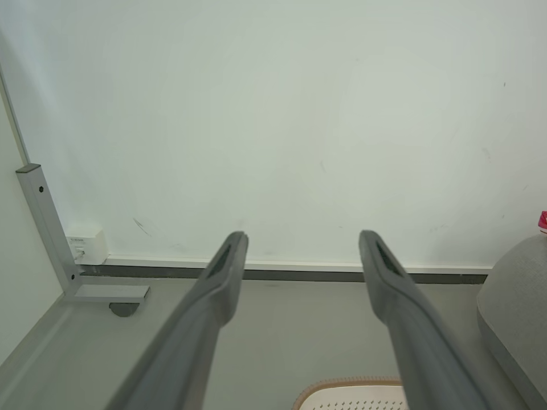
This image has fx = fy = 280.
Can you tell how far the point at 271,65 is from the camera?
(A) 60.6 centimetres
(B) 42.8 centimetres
A
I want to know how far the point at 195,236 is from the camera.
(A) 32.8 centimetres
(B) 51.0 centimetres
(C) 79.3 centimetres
C
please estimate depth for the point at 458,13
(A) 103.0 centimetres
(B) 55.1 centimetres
B
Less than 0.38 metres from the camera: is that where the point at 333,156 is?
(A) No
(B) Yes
A
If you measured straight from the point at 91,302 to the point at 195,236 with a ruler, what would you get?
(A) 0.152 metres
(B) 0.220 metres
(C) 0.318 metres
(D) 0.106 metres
C
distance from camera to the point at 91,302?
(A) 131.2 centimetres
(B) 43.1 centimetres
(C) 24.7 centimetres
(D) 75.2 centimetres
D
